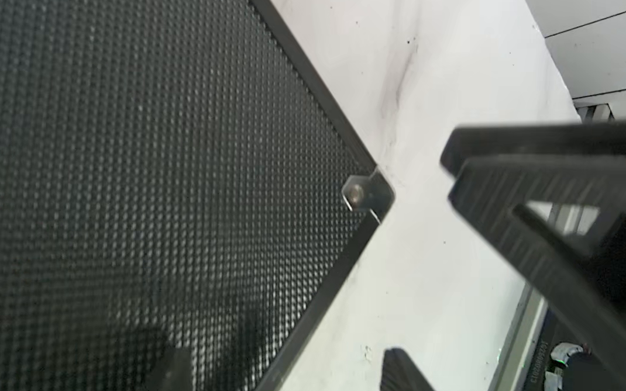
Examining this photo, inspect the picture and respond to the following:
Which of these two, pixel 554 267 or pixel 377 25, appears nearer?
pixel 554 267

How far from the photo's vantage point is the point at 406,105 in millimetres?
255

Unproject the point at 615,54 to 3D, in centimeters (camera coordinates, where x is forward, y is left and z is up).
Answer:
(41.9, -29.9, 13.6)

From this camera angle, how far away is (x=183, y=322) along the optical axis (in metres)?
0.096

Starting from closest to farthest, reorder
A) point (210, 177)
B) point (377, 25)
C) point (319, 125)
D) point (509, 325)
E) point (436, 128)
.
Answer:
point (210, 177) < point (319, 125) < point (377, 25) < point (436, 128) < point (509, 325)

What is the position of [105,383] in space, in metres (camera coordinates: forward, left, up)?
(0.085, 0.045, -0.037)

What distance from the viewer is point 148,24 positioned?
0.298 feet

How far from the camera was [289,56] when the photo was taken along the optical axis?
0.120m

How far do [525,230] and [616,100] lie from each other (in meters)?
0.434

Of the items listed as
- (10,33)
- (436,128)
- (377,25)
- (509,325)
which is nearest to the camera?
(10,33)

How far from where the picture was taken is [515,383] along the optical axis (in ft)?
1.028

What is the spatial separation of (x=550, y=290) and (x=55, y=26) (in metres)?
0.142

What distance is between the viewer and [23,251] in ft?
0.245

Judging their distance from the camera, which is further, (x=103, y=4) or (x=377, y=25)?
(x=377, y=25)

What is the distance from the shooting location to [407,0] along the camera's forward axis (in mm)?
260

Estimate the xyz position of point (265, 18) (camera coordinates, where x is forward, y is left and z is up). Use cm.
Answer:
(11.5, 1.5, 5.1)

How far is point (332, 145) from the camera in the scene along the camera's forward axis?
0.432ft

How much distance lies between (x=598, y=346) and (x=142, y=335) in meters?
0.118

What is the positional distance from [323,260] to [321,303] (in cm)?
1.2

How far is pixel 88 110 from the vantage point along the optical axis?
0.269 feet

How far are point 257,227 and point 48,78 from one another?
0.063 metres

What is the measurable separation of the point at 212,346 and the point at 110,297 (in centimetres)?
2.9
